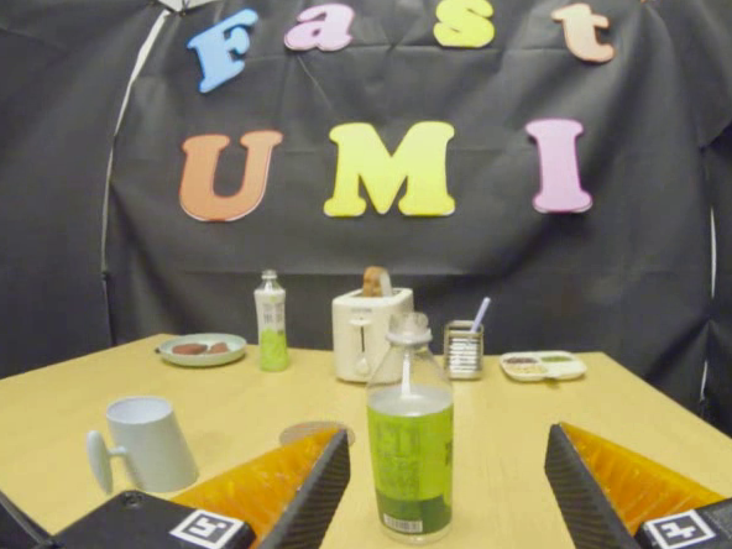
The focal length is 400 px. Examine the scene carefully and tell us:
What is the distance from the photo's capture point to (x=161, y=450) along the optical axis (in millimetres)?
294

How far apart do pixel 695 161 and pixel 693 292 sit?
0.398 m

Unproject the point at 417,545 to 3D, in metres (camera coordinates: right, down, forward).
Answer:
(0.023, 0.231, 0.228)

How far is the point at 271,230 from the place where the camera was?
3.347 ft

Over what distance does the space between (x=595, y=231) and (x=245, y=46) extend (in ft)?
4.142

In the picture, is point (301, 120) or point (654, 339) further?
point (301, 120)

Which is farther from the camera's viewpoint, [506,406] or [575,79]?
[575,79]

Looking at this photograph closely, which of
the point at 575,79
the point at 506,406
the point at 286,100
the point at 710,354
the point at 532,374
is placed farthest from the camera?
the point at 286,100

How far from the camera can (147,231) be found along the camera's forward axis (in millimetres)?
1071

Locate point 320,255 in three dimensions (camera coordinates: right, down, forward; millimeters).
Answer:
(-114, -54, 996)

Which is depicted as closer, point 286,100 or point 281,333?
point 281,333

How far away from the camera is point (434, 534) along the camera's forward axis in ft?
0.754

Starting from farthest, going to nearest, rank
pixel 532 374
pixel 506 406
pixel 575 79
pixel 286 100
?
pixel 286 100
pixel 575 79
pixel 532 374
pixel 506 406

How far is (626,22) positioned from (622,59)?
212 millimetres

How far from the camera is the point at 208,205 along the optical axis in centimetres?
105.9

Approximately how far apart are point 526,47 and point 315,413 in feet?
3.765

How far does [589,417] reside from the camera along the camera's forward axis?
42.7 cm

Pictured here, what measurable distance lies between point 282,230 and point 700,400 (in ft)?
4.031

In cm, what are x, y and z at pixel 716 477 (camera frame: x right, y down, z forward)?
(31.6, 23.3, 21.5)

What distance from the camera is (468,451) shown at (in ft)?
1.251

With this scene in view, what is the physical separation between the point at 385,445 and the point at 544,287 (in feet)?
2.544

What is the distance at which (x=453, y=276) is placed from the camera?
930 millimetres

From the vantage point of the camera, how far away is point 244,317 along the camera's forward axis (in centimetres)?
102.3
